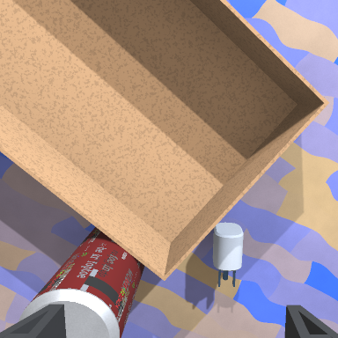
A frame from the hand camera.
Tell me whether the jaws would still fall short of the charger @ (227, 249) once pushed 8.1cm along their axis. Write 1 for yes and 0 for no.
1

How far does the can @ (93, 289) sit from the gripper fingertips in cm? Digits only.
9.5

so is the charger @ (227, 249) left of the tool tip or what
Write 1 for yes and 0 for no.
0

